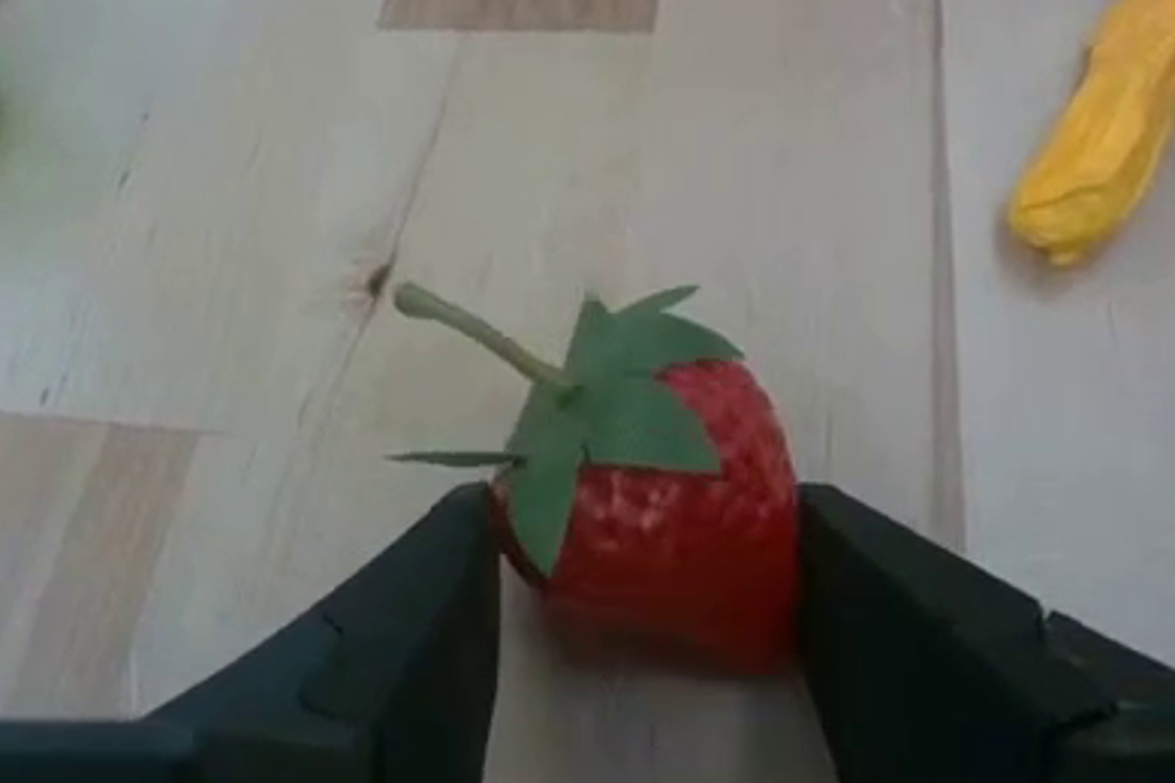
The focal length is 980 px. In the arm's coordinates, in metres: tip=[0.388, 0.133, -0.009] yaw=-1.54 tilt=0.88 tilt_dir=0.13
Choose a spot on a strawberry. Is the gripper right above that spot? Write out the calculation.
Strawberry: at (643, 489)
Going straight down, the gripper lands at: (647, 527)
Gap right in the image ≈ 0.000 m
Gap up in the image ≈ -0.002 m
Image right, in the arm's axes = (cos(yaw), sin(yaw)) = (cos(-1.54), sin(-1.54)) = (0.031, -1.000)
Image up, in the arm's axes = (-sin(yaw), cos(yaw)) = (1.000, 0.031)
Move = gap right × image right + gap up × image up = 0.000 × (0.031, -1.000) + (-0.002) × (1.000, 0.031) = (-0.002, 0.000) m
Target = tip + move = (0.388, 0.133) + (-0.002, 0.000) = (0.386, 0.133) m
Length of the move = √((-0.002)² + 0.000²) = 0.002 m
Lined up (within 0.02 m)? 0.002 < 0.02, so yes
